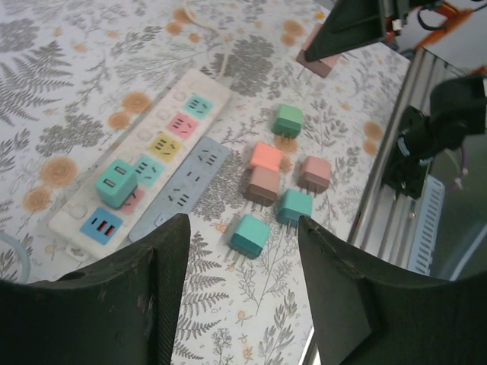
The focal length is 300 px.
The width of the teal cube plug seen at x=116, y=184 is 4.8 centimeters.
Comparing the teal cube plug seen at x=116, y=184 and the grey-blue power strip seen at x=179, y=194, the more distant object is the grey-blue power strip.
